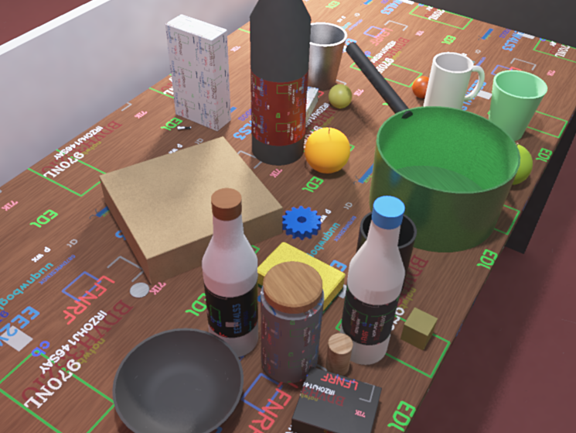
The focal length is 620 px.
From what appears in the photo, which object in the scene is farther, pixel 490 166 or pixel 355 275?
pixel 490 166

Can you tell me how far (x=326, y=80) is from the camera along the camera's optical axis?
1160 millimetres

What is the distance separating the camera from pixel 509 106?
3.358 ft

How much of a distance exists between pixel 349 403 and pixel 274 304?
146 mm

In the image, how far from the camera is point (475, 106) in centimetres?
115.4

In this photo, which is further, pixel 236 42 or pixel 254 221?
pixel 236 42

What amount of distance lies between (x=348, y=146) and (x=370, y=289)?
374 millimetres

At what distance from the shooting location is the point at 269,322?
653mm

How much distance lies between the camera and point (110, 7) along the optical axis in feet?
3.484

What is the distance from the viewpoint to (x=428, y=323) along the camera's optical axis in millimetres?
753

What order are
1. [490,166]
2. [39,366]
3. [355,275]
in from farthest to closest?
[490,166] → [39,366] → [355,275]

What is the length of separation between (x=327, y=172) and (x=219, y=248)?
0.382 m

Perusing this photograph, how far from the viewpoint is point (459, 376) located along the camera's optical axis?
1432 millimetres

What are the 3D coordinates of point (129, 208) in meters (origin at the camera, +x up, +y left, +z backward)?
(0.011, 0.218, -0.853)

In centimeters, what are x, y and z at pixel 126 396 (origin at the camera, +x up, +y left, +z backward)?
(-19.8, 17.8, -68.1)

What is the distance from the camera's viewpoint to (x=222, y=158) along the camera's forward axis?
0.939 metres

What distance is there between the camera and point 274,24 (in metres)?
0.849

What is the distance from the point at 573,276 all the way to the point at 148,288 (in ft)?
4.189

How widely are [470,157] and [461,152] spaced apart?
1.6cm

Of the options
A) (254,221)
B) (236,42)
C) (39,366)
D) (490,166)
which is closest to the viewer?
(39,366)

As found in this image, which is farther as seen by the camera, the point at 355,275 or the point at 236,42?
the point at 236,42

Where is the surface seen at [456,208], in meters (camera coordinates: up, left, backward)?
(0.010, -0.223, -0.820)

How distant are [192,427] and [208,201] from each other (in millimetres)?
316
